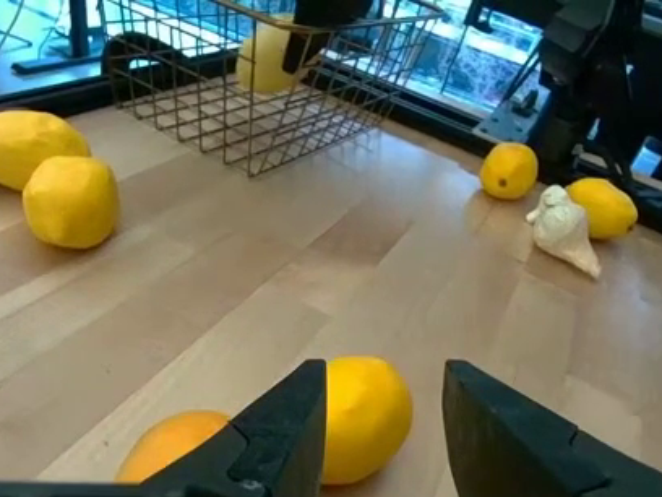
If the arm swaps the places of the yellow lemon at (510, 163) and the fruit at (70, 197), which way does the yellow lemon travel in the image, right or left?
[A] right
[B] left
B
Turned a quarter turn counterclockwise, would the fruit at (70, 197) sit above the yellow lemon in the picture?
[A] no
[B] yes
A
